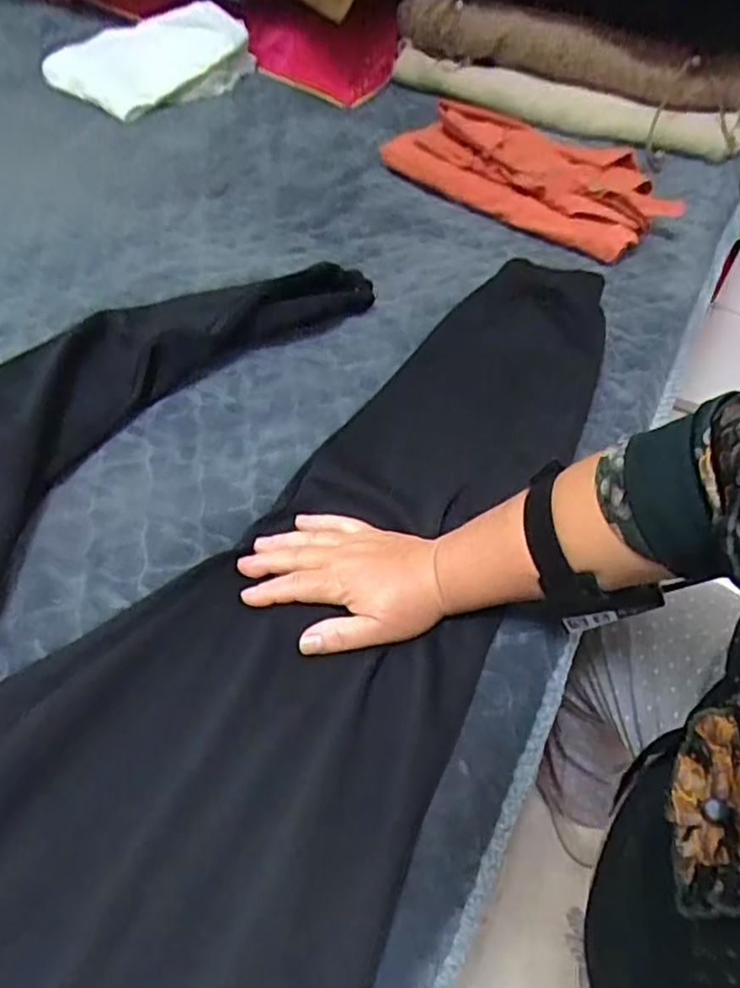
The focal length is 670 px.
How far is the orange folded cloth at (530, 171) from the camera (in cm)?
86.7
